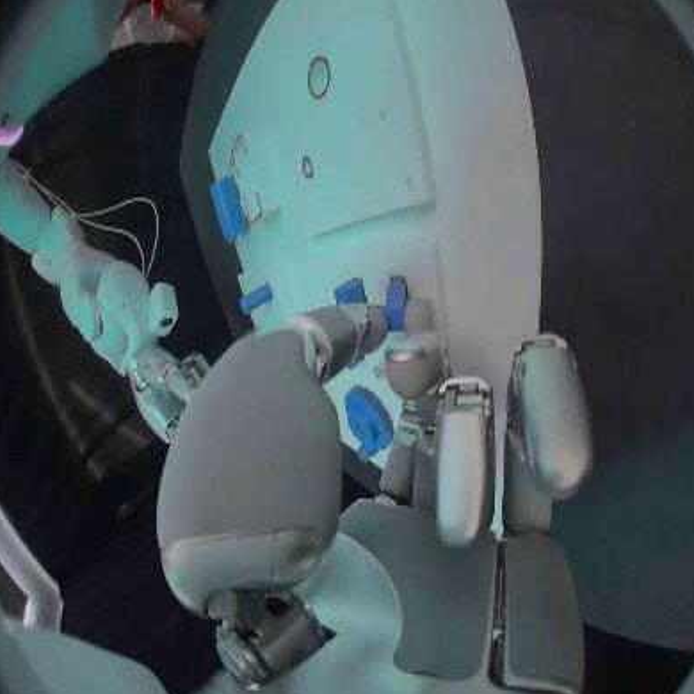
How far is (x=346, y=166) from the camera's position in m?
0.139

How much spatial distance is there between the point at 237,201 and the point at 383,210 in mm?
202

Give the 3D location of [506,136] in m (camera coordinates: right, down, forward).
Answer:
(0.072, -0.081, 0.081)

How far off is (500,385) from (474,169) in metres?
0.101

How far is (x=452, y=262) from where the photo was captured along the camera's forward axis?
12.4 cm

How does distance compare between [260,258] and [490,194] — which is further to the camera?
[260,258]

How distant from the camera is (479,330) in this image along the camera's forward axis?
0.416ft

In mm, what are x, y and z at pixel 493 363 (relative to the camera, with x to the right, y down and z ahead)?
(88, 7, 128)

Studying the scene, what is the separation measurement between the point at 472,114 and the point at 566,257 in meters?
0.072

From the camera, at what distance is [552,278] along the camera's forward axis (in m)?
0.091

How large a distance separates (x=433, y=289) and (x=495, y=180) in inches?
2.41

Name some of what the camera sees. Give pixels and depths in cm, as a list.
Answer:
- small blue peg (397,305): 13.6 cm

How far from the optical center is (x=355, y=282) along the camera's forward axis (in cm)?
16.4

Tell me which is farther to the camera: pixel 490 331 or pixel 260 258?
pixel 260 258

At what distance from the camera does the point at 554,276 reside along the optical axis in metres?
0.090

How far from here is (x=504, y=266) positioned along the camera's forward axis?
0.105 m

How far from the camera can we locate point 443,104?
0.093m
